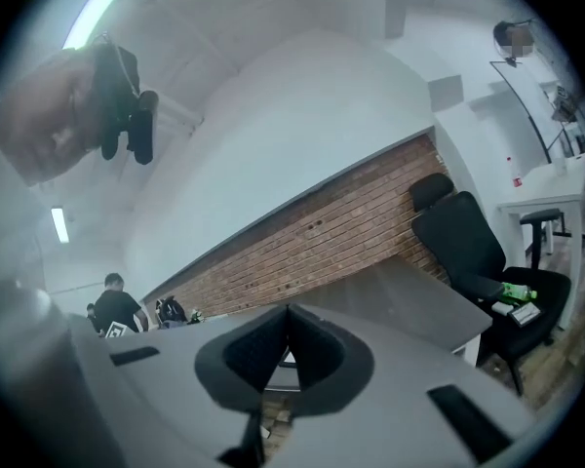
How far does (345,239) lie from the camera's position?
40.26 inches

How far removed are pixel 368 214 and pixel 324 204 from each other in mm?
317

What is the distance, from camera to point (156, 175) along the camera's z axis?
161.0cm

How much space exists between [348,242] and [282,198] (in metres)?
0.56

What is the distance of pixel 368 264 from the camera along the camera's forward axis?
979 millimetres

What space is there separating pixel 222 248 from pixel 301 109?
1.41m

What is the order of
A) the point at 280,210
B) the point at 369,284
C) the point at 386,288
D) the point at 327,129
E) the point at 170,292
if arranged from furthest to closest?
the point at 170,292 > the point at 280,210 > the point at 327,129 > the point at 369,284 > the point at 386,288

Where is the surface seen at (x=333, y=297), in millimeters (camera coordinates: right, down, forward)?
(241, 369, 804)

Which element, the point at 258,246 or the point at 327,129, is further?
the point at 258,246

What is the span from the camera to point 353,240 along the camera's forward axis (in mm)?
1006

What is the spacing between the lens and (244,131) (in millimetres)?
1070

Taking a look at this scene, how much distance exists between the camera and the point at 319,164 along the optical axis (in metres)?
0.91

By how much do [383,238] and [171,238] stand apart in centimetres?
221.3

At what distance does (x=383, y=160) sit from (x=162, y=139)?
262.2 cm

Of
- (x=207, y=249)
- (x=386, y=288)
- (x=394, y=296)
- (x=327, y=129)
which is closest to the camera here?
(x=394, y=296)

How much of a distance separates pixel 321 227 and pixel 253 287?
2.716 feet

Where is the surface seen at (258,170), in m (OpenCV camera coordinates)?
(-0.253, -0.486, 1.050)

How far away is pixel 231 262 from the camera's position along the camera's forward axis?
137.5 centimetres

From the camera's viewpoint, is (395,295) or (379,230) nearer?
(395,295)

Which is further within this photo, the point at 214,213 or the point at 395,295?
the point at 214,213

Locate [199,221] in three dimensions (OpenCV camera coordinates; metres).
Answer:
(-0.919, -0.120, 1.305)

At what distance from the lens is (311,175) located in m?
0.93

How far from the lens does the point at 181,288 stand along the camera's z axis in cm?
174.5
